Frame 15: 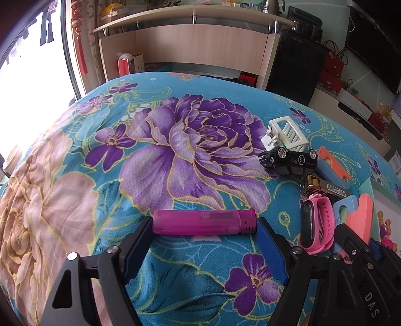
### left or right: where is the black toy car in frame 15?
Right.

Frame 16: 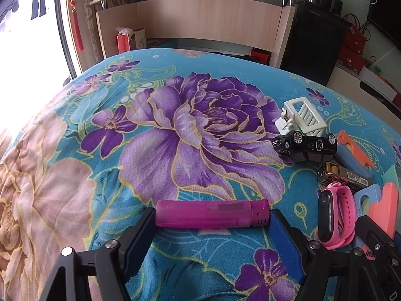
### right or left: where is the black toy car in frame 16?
Right.

